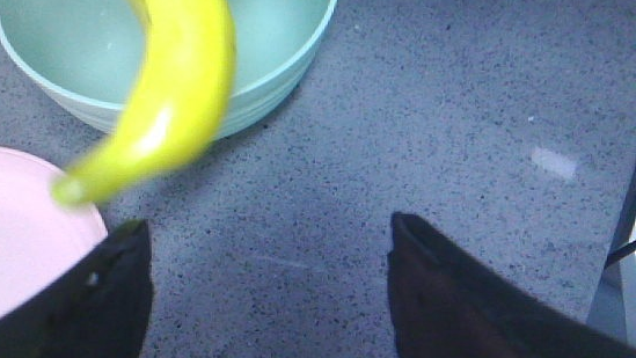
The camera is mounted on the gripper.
Operator: What's the distance from the claw tips to the bowl @ [68, 28], in centimetres?
Robot: 30.3 cm
